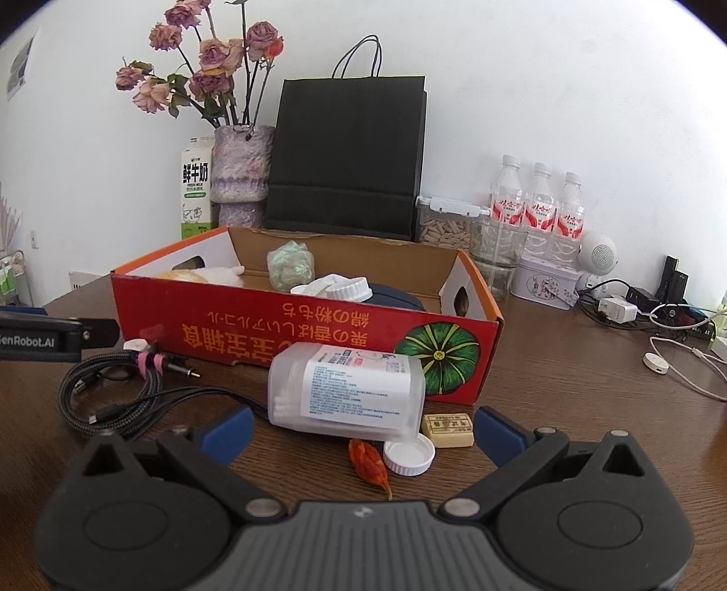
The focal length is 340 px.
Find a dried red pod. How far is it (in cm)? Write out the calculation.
Location: (369, 464)
Edge pixels: (357, 476), (384, 462)
Span in pixels = √((384 − 357)² + (476 − 462)²) = 30 px
True span ≈ 1.6 cm
Depth = focal length × true span ÷ span in pixels = 340 × 1.6 ÷ 30 = 18.1 cm
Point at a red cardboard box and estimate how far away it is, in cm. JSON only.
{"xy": [291, 332], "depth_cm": 23.4}
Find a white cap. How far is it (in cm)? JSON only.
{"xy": [408, 457], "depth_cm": 18.1}
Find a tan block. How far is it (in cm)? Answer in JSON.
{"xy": [448, 430], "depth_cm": 20.1}
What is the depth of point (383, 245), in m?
0.423
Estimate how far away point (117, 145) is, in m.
0.680
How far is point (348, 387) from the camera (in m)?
0.164
